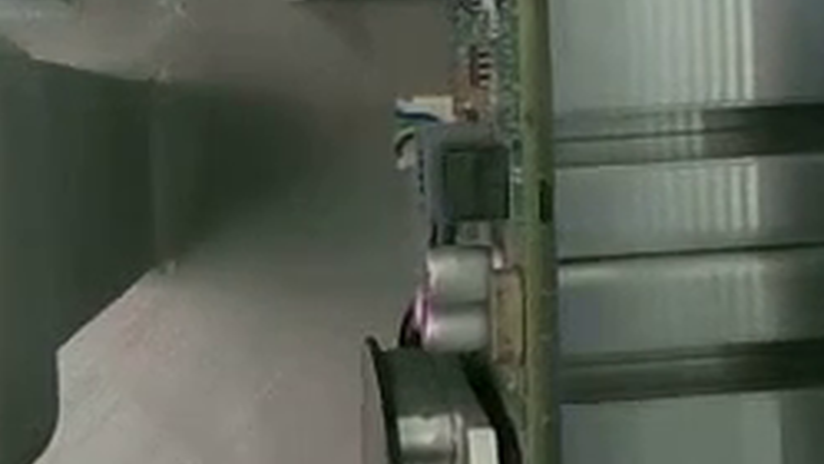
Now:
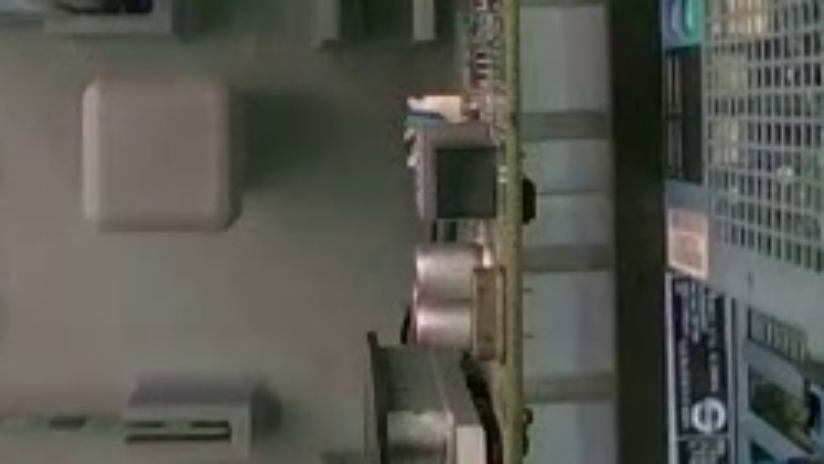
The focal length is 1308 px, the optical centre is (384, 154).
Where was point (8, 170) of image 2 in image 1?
out of view
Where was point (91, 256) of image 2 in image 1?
out of view
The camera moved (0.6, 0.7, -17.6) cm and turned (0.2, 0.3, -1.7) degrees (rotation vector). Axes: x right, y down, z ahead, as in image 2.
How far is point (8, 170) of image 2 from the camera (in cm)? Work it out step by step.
Match in image 1: out of view, so can't triangulate
Depth by eye ≈ 38.1 cm
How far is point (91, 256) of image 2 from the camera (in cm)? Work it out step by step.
Match in image 1: out of view, so can't triangulate
Depth by eye ≈ 38.4 cm
